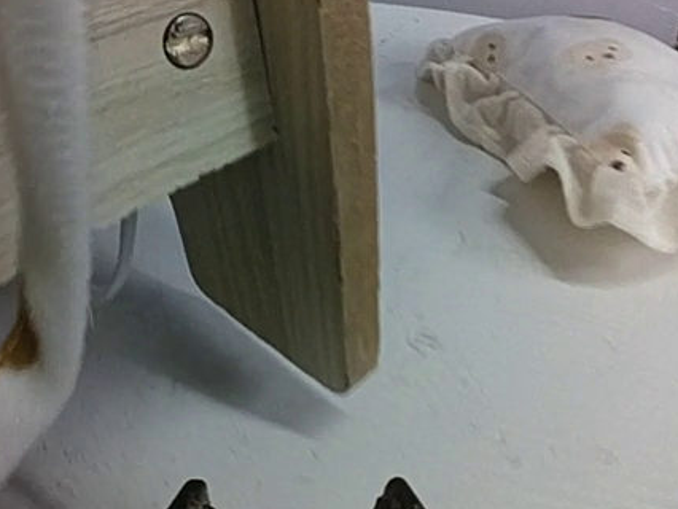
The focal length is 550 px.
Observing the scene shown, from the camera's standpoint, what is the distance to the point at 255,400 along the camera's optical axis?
0.554ft

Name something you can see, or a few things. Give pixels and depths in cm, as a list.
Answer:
- footboard leg (285, 170): 11.2 cm

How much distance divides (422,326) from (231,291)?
0.234 ft

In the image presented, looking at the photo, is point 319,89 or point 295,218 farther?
point 295,218

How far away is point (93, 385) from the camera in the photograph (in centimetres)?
17.1

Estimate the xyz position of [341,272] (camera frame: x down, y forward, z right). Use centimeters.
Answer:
(0.4, 11.4, 0.0)

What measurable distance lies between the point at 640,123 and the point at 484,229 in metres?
0.09

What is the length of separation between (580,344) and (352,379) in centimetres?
9.4

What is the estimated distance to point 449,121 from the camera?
0.32 m

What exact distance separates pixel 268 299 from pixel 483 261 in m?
0.11

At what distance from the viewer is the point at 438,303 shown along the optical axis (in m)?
0.20

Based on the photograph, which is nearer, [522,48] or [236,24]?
[236,24]

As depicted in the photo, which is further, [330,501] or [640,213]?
[640,213]

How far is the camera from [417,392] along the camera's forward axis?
0.17 m

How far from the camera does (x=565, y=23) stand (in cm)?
29.0

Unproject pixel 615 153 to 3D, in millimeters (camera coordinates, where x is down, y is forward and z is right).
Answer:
(-41, 206, 116)

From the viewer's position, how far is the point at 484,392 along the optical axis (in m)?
0.17

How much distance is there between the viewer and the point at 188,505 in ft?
0.27
